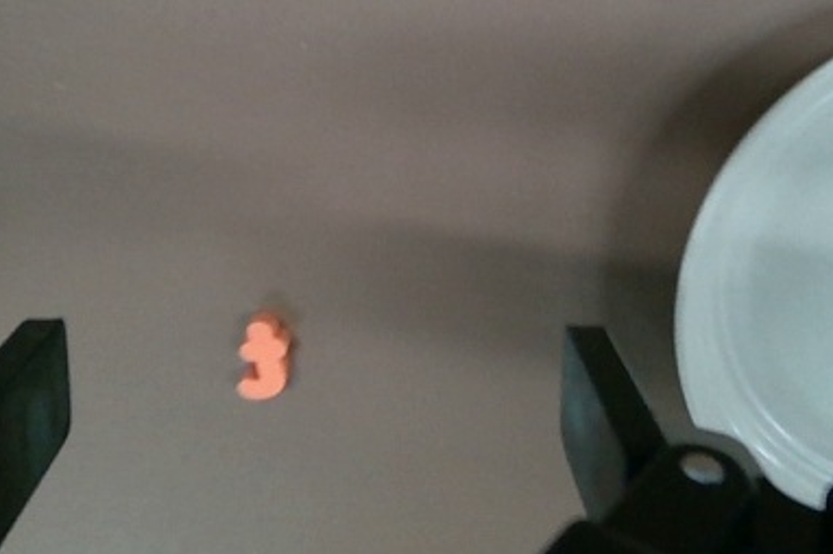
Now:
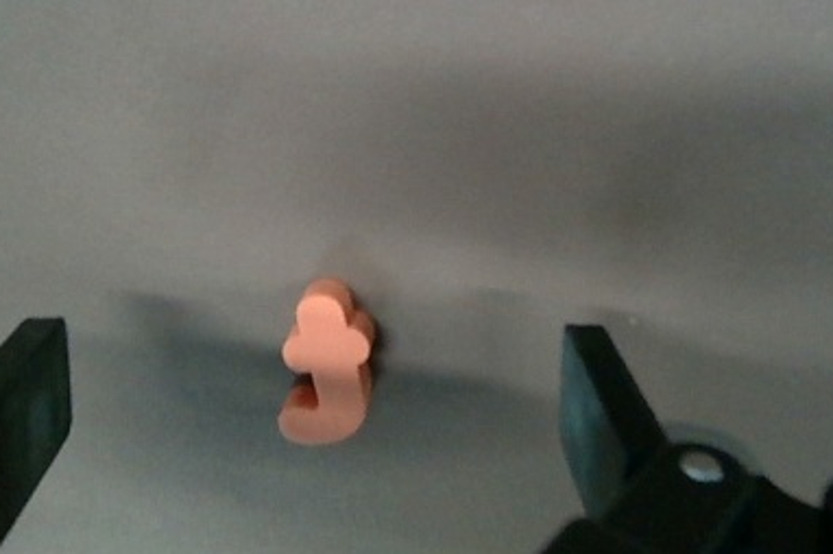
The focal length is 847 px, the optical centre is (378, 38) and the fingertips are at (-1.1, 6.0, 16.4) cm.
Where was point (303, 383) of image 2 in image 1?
[251, 367]
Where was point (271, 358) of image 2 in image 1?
[234, 353]
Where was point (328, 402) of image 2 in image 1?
[265, 377]
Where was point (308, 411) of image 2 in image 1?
[254, 381]
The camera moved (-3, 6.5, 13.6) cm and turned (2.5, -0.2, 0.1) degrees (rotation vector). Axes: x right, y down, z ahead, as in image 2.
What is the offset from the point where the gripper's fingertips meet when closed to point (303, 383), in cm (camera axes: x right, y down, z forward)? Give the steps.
In image 1: (251, 367)
Lens distortion: small
Without the rotation = (251, 367) rotated by (-2.5, 0.2, -0.1) degrees = (252, 410)
Disparity in x = 252 - 303 = -51 px
Pixels from centre = 252 - 378 = -126 px
Depth = (focal length * move right - pixels from centre * move ahead) / disparity = (847 * (-3) - (-126) * 13.6) / (-51) = (-2541 - (-1713.6)) / (-51) = -827.4 / (-51) = 16.2 cm
Right of the camera = (x - centre x) * depth / focal length = (303 - 378) * 16.2 / 847 = -1.4 cm
Down from the camera = (y - centre y) * depth / focal length = (383 - 38) * 16.2 / 847 = 6.6 cm
Offset = (right, down, depth) - fingertips = (-1.4, 6.6, 16.2) - (-1.1, 6.0, 16.4) = (-0.3, 0.6, -0.2) cm
Would closing now pinch that exact spot? yes
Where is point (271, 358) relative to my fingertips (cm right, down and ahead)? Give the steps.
In image 1: (234, 353)
Lens distortion: small
Without the rotation = (234, 353) rotated by (-2.5, 0.2, -0.1) degrees = (235, 396)
Disparity in y = 396 - 358 = 38 px
Pixels from centre = 396 - 38 = 358 px
Depth = (focal length * move down - pixels from centre * move ahead) / disparity = (847 * 6.5 - 358 * 13.6) / 38 = (5505.5 - 4868.8) / 38 = 636.7 / 38 = 16.8 cm
Right of the camera = (x - centre x) * depth / focal length = (271 - 378) * 16.8 / 847 = -2.1 cm
Down from the camera = (y - centre y) * depth / focal length = (358 - 38) * 16.8 / 847 = 6.3 cm
Offset = (right, down, depth) - fingertips = (-2.1, 6.3, 16.8) - (-1.1, 6.0, 16.4) = (-1.0, 0.3, 0.4) cm
Would closing now pinch that exact spot? yes
